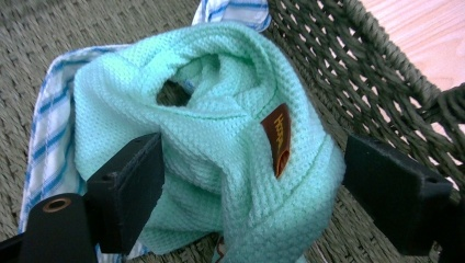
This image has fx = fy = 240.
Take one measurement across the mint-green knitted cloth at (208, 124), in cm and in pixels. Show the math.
Real size ≈ 10.0 cm
Endpoints: (206, 25), (212, 232)
Apparent size = sqrt((212 - 206)^2 + (232 - 25)^2) = 207 px
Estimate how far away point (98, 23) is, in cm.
17.8
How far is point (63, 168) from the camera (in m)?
0.13
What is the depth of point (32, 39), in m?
0.17
